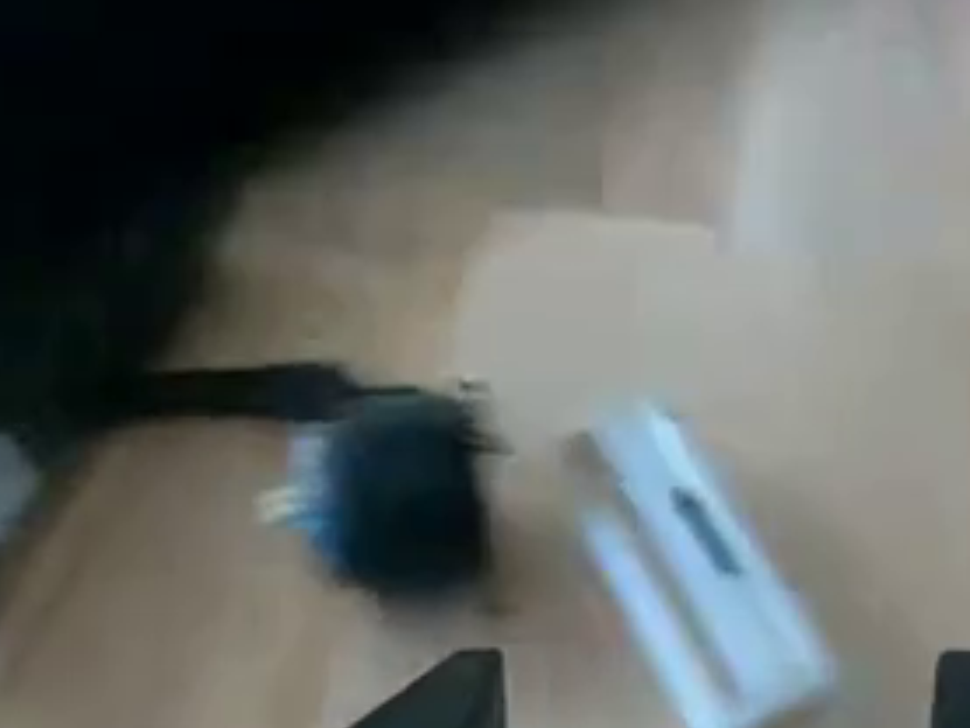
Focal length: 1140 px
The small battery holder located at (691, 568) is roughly 2.5 centimetres across.
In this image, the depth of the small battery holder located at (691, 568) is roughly 17.6 centimetres.
